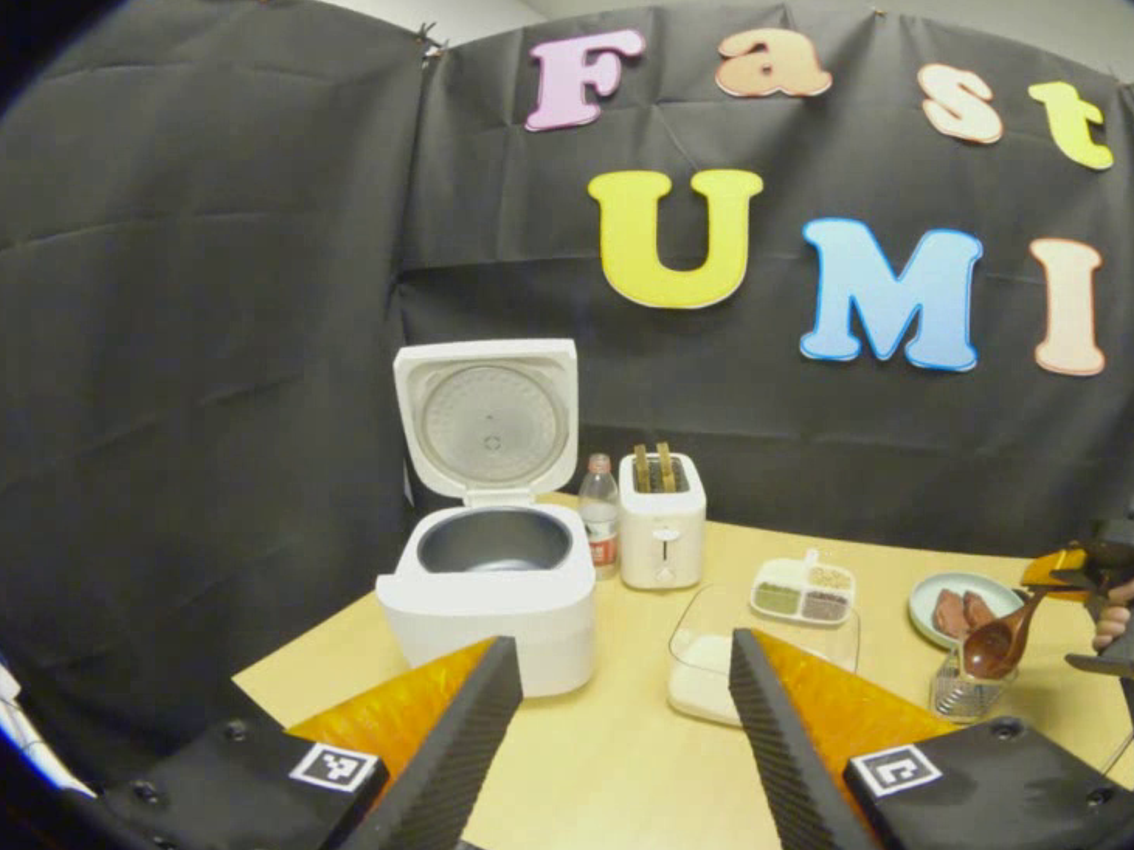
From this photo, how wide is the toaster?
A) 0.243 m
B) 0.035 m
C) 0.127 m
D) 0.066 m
C) 0.127 m
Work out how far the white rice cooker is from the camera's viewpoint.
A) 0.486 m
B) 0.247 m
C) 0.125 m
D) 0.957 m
A) 0.486 m
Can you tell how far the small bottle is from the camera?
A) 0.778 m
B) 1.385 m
A) 0.778 m
